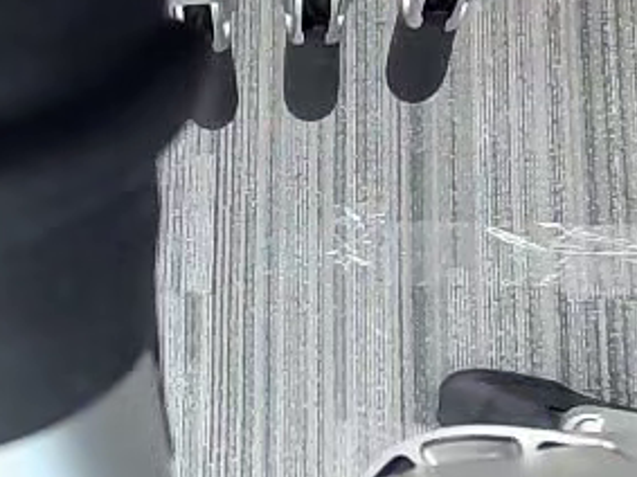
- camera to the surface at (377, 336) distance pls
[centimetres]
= 59.1
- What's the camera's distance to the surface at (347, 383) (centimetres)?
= 59.2
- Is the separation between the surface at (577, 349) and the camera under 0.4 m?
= nope
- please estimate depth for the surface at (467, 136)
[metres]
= 0.589
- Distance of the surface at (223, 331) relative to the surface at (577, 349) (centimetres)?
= 29.3
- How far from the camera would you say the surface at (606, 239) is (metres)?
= 0.564
